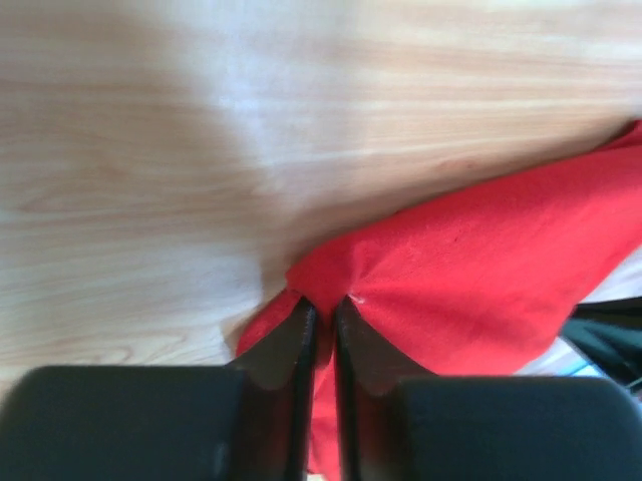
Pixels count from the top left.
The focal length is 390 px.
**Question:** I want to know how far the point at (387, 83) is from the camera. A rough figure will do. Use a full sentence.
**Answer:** The point at (387, 83) sits 12 cm from the camera.

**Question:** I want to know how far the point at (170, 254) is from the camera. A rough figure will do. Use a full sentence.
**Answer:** The point at (170, 254) sits 12 cm from the camera.

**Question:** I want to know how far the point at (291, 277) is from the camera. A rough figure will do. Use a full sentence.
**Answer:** The point at (291, 277) sits 14 cm from the camera.

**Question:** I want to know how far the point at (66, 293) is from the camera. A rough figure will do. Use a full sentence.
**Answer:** The point at (66, 293) sits 11 cm from the camera.

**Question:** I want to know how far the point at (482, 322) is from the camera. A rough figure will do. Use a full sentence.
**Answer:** The point at (482, 322) sits 23 cm from the camera.

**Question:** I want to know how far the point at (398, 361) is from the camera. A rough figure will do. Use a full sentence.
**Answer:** The point at (398, 361) sits 8 cm from the camera.

